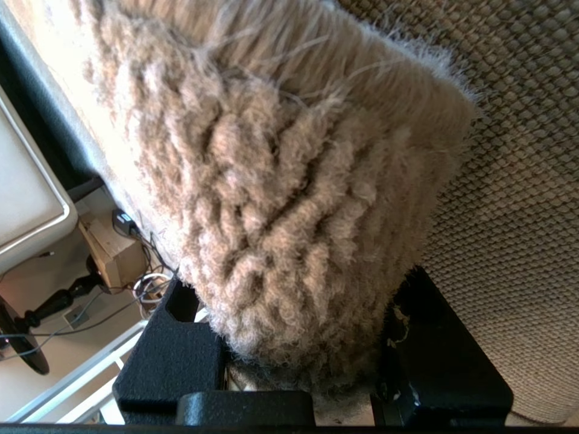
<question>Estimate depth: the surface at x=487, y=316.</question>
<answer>Around 0.165 metres.</answer>
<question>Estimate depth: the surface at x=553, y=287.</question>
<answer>Around 0.145 metres.</answer>
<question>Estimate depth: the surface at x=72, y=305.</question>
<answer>Around 0.966 metres.</answer>
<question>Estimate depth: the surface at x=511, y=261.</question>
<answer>Around 0.145 metres.</answer>
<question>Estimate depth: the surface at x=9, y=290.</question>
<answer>Around 0.912 metres.</answer>
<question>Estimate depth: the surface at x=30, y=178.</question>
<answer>Around 0.748 metres.</answer>
